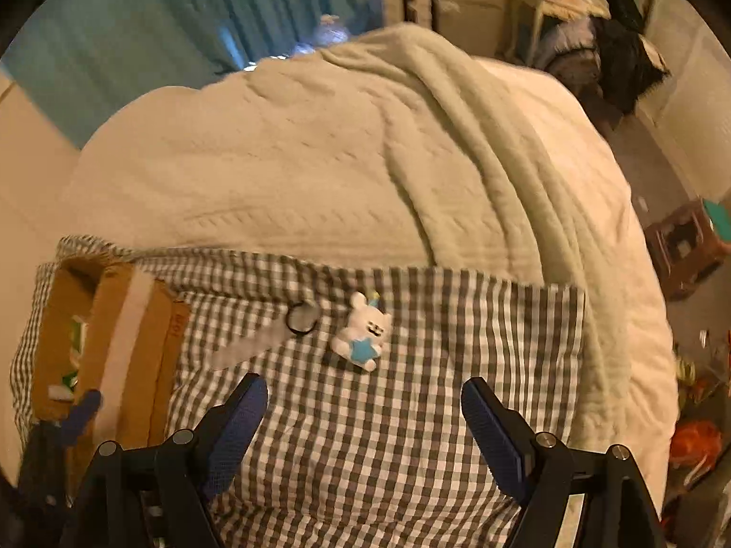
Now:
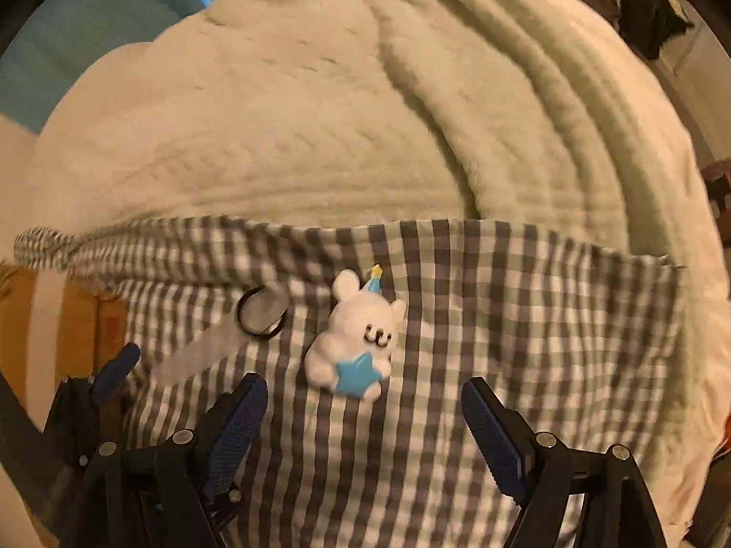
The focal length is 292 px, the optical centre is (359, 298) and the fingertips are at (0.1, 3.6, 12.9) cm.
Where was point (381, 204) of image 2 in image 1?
[380, 256]
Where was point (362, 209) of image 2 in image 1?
[369, 259]
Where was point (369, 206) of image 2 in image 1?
[373, 257]
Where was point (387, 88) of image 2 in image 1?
[387, 181]
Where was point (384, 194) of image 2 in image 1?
[382, 250]
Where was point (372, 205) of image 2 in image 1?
[375, 256]
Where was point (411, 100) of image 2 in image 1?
[401, 192]
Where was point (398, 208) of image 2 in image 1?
[390, 259]
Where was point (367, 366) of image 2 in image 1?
[368, 346]
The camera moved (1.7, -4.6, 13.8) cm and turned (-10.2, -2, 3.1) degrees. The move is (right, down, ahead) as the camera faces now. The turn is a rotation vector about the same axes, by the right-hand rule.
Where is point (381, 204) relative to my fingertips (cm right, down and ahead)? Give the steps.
Match in image 1: (380, 256)
Lens distortion: small
Corrected for the turn = (380, 256) rotated by (10.2, 2, -3.1) degrees = (388, 199)
Parallax in x = 388 − 381 = 7 px, too small to triangulate
Depth ≈ 19.2 cm
Right of the camera ≈ 1.5 cm
Down from the camera ≈ -6.5 cm
From the fingertips = (right, down, depth) − fingertips = (1.5, -6.5, 19.2) − (0.1, 3.6, 12.9) = (1.4, -10.1, 6.3) cm
Would the fingertips close on that exact spot? no
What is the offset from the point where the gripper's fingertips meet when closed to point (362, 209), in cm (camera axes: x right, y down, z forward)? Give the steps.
Match in image 1: (369, 259)
Lens distortion: too large to triangulate
Depth ≈ 19.5 cm
Right of the camera ≈ 0.2 cm
Down from the camera ≈ -6.1 cm
From the fingertips = (right, down, depth) − fingertips = (0.2, -6.1, 19.5) − (0.1, 3.6, 12.9) = (0.1, -9.7, 6.6) cm
Would the fingertips close on that exact spot? no
